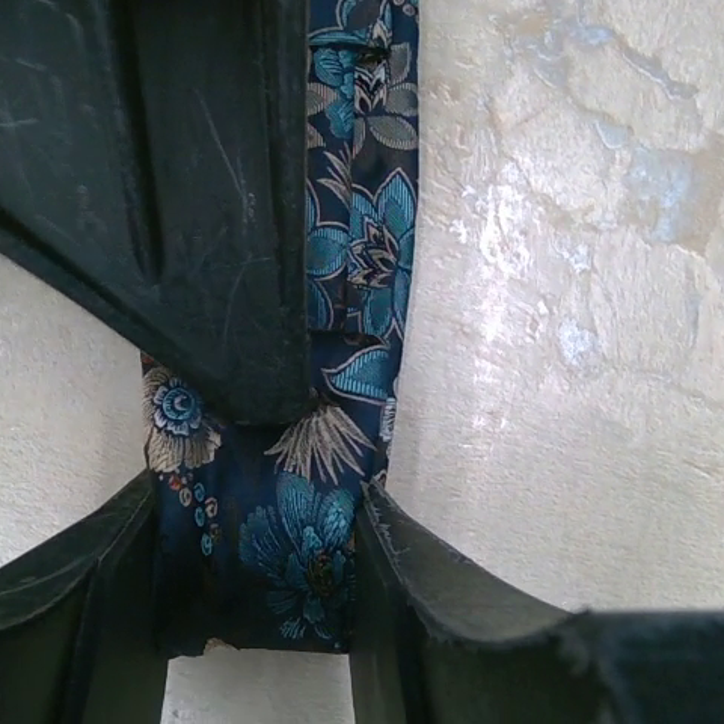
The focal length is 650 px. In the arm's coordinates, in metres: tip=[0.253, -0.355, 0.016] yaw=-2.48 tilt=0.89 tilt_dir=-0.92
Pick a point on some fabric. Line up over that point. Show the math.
Fabric: pixel (257, 483)
Spot straight below the gripper: (262, 472)
Error right in the image ≈ 0.000 m
Error up in the image ≈ 0.002 m
Image right, in the arm's axes = (cos(yaw), sin(yaw)) = (cos(-2.48), sin(-2.48)) = (-0.789, -0.614)
Image up, in the arm's axes = (-sin(yaw), cos(yaw)) = (0.614, -0.789)
Move = error right · image right + error up · image up = 0.000 · (-0.789, -0.614) + 0.002 · (0.614, -0.789) = (0.001, -0.002) m
Goal = tip + move = (0.253, -0.355) + (0.001, -0.002) = (0.254, -0.357) m
Distance to move = √(0.001² + (-0.002)²) = 0.002 m
Already lined up (within 0.02 m)? 0.002 < 0.02, so yes
